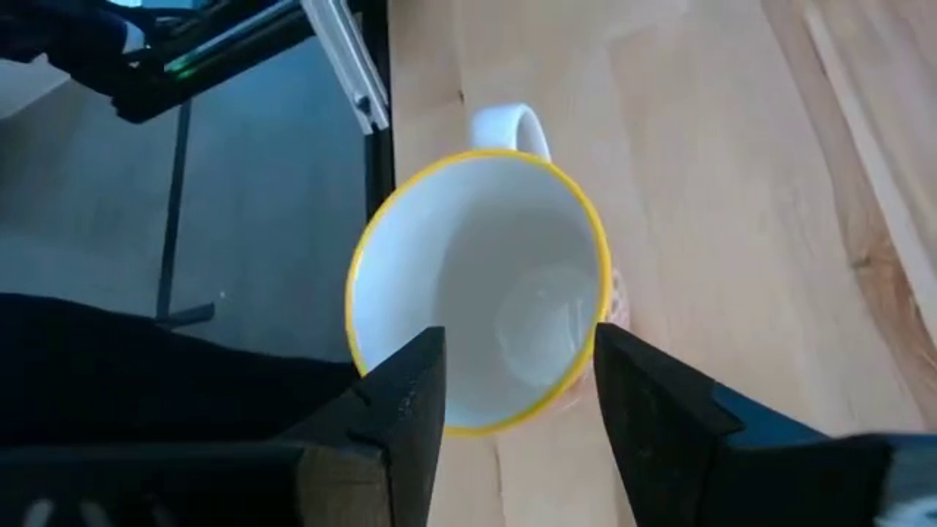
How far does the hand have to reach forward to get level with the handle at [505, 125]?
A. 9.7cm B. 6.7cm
B

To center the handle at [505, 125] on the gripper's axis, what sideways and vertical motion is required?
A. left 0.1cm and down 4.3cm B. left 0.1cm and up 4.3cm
B

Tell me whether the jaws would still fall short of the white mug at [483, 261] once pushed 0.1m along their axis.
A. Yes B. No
B

